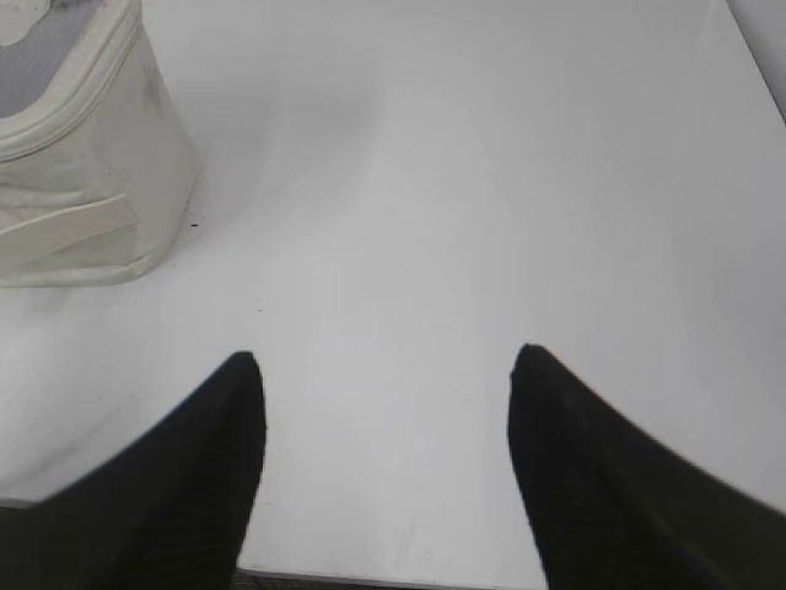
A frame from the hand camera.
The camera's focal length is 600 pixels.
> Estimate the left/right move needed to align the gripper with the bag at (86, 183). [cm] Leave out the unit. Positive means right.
-15.5
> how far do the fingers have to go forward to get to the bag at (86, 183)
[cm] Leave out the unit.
21.4
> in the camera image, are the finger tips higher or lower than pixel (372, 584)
higher
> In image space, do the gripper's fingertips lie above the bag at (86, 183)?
no
